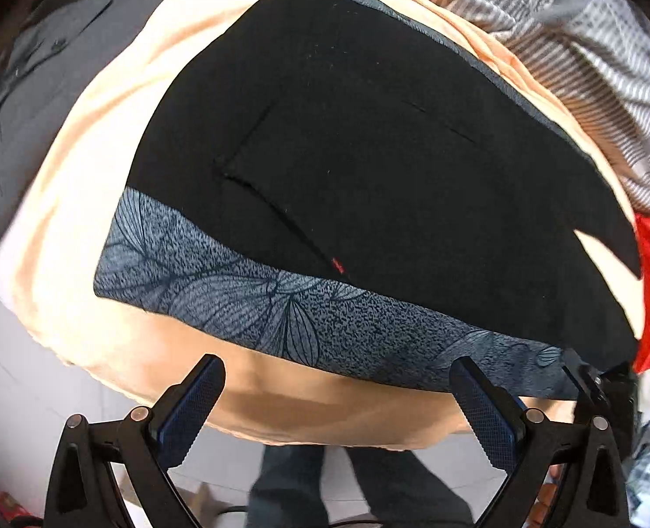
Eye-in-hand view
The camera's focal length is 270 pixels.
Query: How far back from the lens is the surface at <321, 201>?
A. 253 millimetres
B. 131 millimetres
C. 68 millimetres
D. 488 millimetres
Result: B.
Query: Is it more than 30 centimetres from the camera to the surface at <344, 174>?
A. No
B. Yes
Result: A.
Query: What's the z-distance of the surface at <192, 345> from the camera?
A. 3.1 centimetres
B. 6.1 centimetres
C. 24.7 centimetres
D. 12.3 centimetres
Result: D.
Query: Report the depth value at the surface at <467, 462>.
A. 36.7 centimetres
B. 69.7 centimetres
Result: B.
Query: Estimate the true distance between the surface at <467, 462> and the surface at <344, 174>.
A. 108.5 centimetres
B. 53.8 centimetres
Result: A.
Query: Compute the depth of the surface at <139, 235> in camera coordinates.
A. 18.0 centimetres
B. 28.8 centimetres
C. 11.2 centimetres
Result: C.
